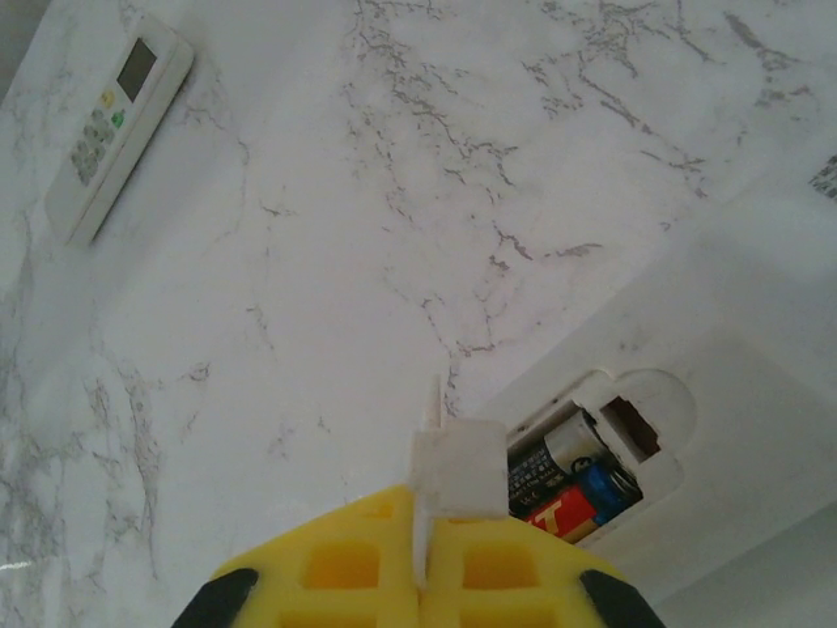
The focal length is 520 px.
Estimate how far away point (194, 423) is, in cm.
20.1
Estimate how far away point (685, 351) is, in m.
0.090
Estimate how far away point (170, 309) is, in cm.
22.9
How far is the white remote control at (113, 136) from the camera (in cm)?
28.5
